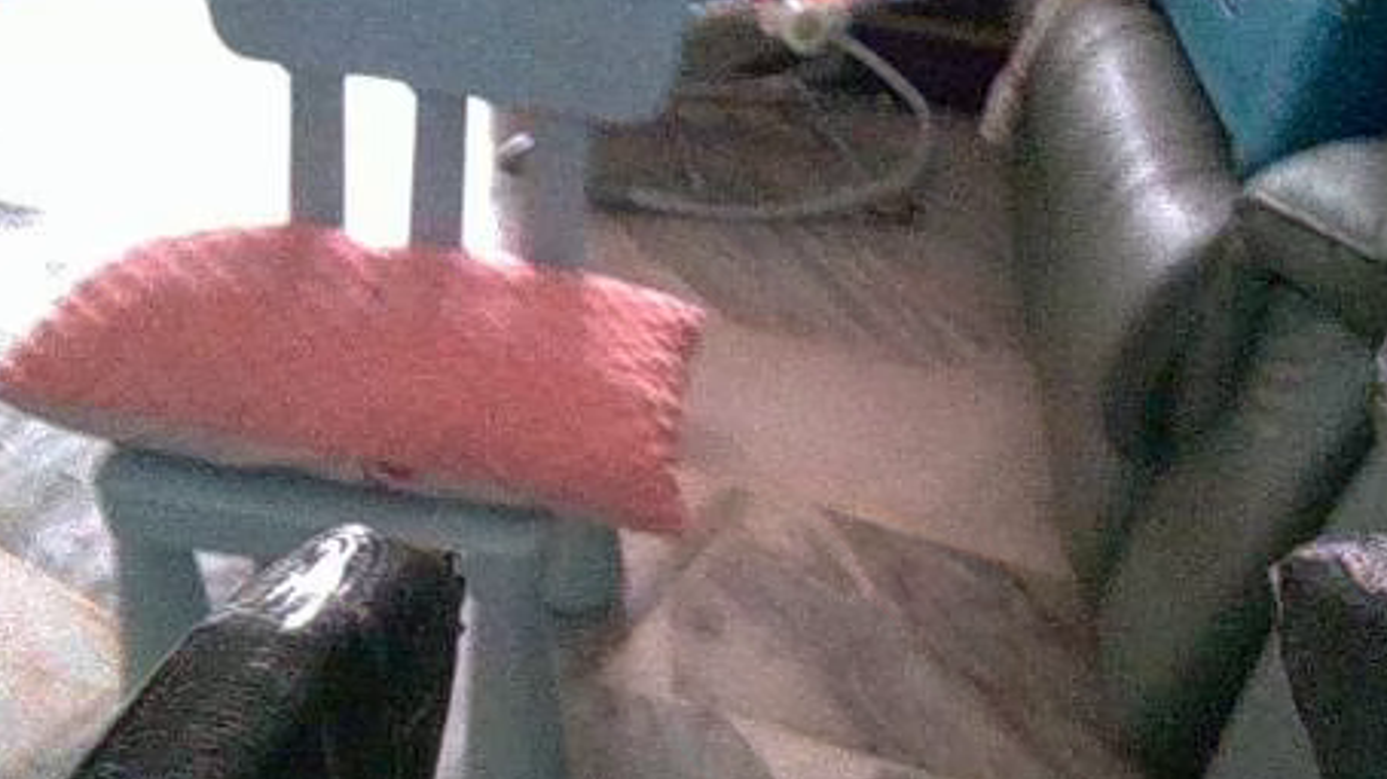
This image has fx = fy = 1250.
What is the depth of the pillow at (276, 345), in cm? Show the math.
Real size ≈ 39.4 cm
Opposite edges: (55, 311), (680, 409)
Apparent size = √((680 − 55)² + (409 − 311)²) = 633 px
Depth = focal length × real size / apparent size = 1250 × 39.4 / 633 = 77.8 cm
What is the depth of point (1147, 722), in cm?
98.2
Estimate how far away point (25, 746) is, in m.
0.931
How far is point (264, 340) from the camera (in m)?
0.778
